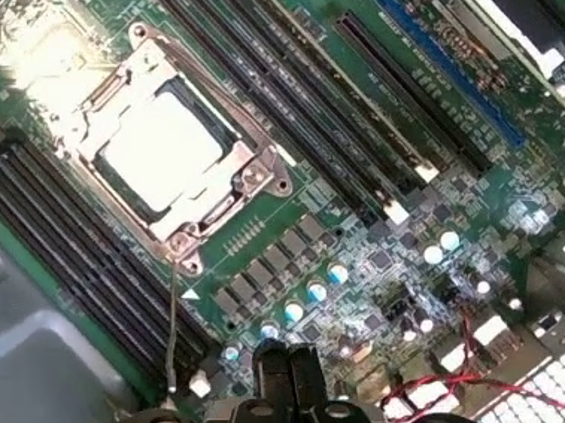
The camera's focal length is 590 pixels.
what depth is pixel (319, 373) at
13.5 cm.
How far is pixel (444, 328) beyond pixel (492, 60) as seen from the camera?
6.8 cm.
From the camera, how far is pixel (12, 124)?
26.4 cm.
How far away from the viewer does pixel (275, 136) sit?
25.9 cm.
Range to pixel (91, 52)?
25.7 cm.
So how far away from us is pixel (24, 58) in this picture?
25.9 cm.
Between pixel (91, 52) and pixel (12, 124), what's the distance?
5.1 cm.
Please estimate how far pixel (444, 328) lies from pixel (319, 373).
14.8 cm.
